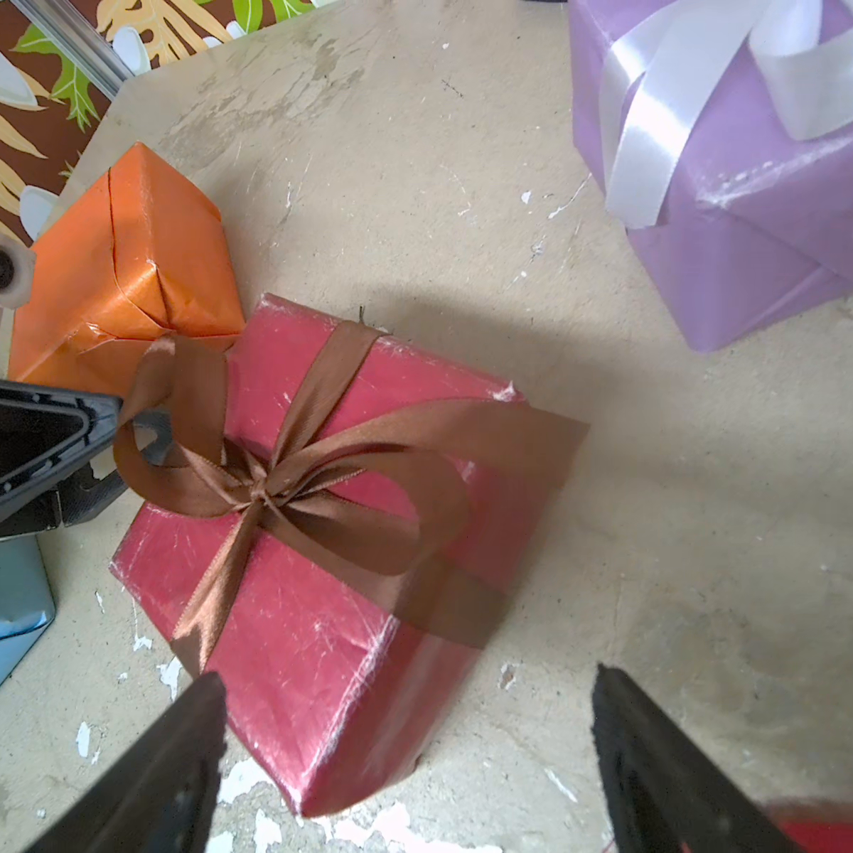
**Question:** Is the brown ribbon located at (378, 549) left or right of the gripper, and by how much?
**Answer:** Left 0.009m

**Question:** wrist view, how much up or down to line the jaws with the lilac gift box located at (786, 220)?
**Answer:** Up 0.075m

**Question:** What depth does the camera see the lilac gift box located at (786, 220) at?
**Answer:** About 0.138m

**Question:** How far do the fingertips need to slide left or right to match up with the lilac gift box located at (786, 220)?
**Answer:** Right 0.109m

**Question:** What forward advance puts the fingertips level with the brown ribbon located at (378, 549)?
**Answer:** About 0.048m

